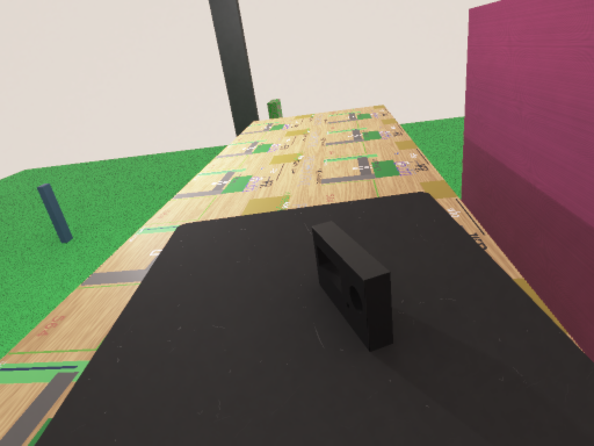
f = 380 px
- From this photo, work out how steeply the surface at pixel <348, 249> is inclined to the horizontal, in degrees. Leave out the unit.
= 0
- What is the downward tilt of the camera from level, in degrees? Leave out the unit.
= 24
